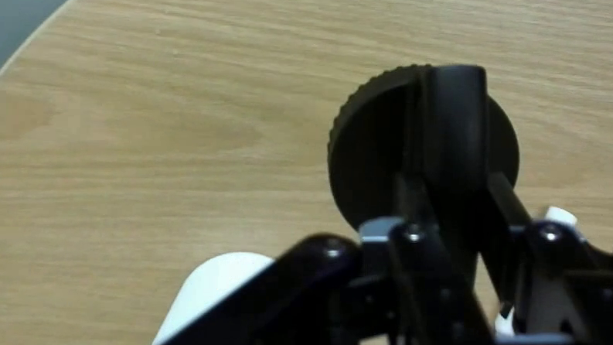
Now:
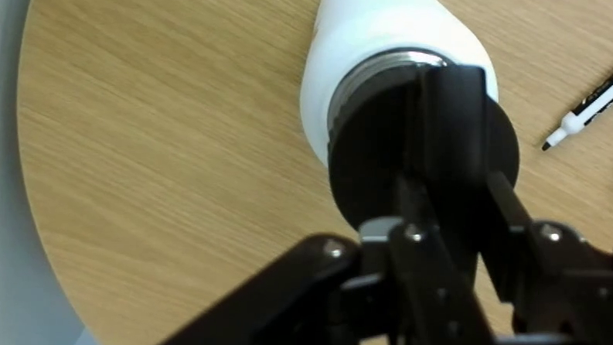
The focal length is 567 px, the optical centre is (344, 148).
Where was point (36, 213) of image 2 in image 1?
out of view
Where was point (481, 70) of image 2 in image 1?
moved
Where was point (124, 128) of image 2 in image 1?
out of view
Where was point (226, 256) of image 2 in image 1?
out of view
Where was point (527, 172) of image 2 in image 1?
out of view
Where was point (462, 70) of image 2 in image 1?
moved
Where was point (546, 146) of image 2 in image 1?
out of view
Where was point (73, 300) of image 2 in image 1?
out of view
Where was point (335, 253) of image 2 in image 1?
on the gripper
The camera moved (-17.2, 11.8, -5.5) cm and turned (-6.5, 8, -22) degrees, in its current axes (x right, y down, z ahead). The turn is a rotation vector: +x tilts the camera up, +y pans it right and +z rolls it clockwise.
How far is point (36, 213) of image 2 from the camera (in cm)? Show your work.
Same point in image 1: out of view, so can't triangulate
Estimated depth ≈ 49.8 cm
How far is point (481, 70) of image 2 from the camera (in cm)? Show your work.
Same point in image 1: it moved, so can't triangulate
Estimated depth ≈ 16.1 cm
